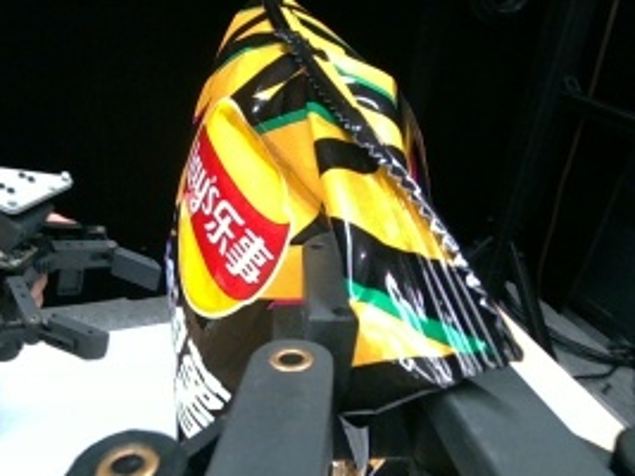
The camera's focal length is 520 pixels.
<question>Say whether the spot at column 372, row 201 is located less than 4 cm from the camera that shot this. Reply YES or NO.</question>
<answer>NO.</answer>
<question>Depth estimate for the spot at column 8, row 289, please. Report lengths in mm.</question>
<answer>Approx. 338 mm.</answer>
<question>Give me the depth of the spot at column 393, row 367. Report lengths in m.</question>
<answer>Approx. 0.072 m.</answer>
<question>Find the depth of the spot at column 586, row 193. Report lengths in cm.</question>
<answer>Approx. 143.9 cm.</answer>
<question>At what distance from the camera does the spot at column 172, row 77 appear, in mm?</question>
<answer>Approx. 1078 mm.</answer>
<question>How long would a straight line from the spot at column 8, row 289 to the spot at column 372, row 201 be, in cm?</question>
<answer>Approx. 33.5 cm.</answer>
